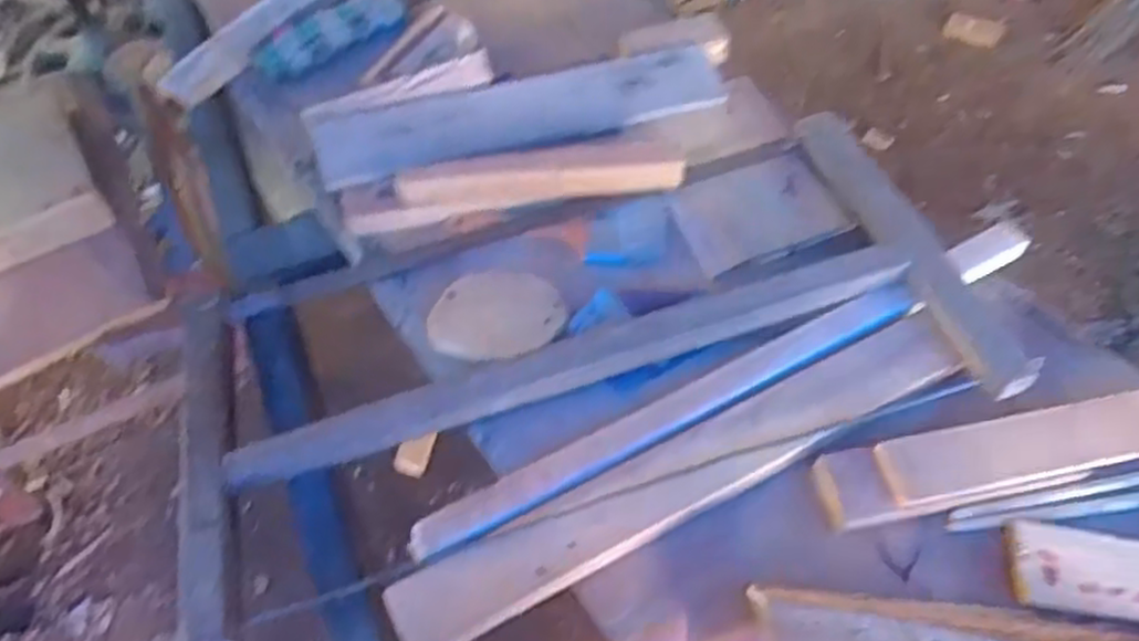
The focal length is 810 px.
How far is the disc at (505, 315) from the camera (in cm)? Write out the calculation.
Opposite edges: (426, 316), (568, 316)
Physical size: about 11.2 cm
Size in pixels = 568 - 426 = 142 px
Depth = focal length * physical size / size in pixels = 810 * 11.2 / 142 = 63.9 cm
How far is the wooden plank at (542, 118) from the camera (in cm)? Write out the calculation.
Opposite edges: (315, 158), (719, 72)
Physical size: about 37.4 cm
Size in pixels = sqrt((719 - 315)^2 + (158 - 72)^2) = 413 px
Depth = focal length * physical size / size in pixels = 810 * 37.4 / 413 = 73.4 cm
